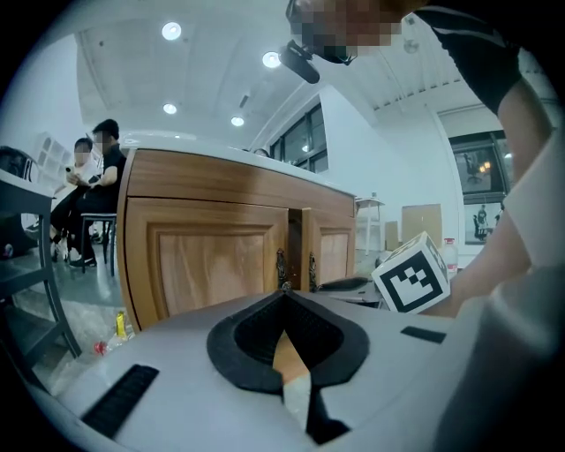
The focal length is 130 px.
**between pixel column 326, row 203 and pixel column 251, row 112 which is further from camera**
Pixel column 251, row 112 is the farther one.

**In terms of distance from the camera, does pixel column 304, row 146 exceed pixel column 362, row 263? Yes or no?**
yes

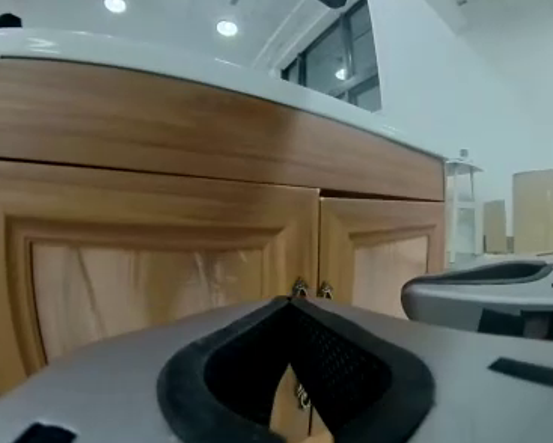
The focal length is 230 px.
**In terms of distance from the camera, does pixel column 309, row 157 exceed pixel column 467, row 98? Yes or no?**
no

